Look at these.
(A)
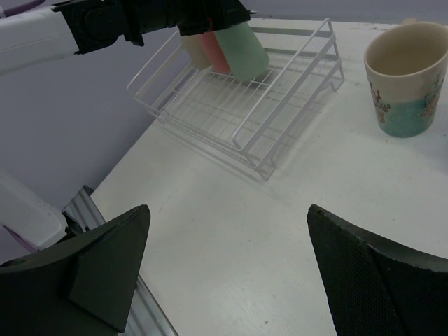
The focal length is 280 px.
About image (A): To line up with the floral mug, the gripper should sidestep right.
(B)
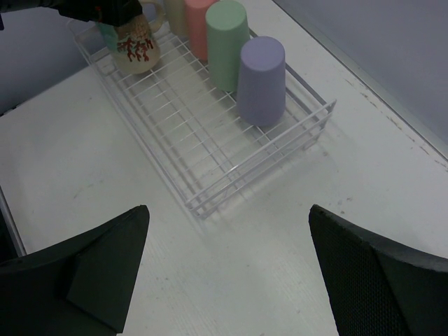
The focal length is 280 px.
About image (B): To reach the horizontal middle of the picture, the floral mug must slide right.
